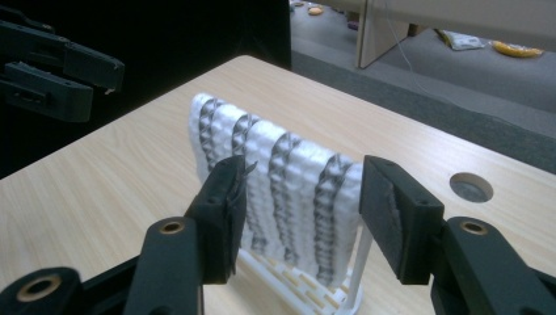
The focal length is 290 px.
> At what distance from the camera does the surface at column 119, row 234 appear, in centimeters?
roughly 36.3 cm
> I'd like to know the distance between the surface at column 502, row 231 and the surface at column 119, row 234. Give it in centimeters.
roughly 45.7 cm
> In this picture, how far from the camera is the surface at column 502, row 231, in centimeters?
roughly 31.8 cm
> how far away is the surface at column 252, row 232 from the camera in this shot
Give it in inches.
roughly 10.5 in
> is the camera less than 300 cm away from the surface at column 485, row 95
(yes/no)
yes
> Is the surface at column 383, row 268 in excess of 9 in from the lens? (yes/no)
yes
